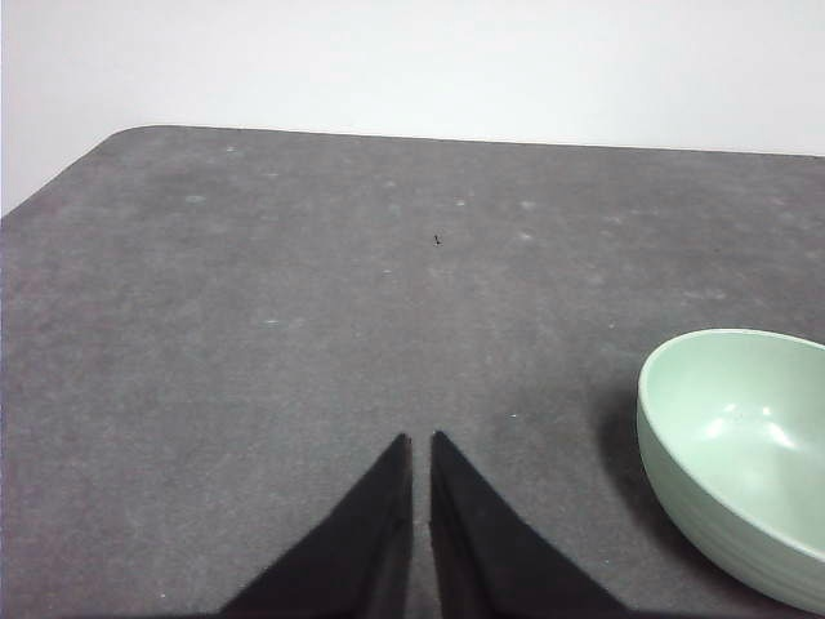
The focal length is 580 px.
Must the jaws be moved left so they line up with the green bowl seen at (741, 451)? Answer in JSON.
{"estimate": false}
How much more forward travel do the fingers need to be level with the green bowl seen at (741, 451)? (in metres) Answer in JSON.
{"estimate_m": 0.139}
